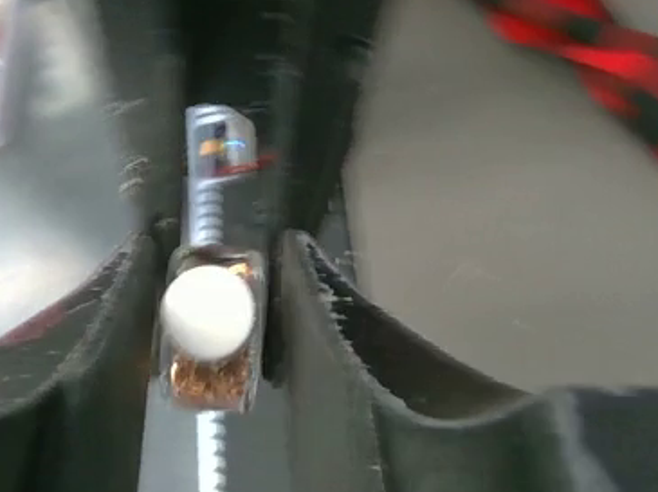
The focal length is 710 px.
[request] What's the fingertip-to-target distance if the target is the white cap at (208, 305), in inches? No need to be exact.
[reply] About 1 inch.
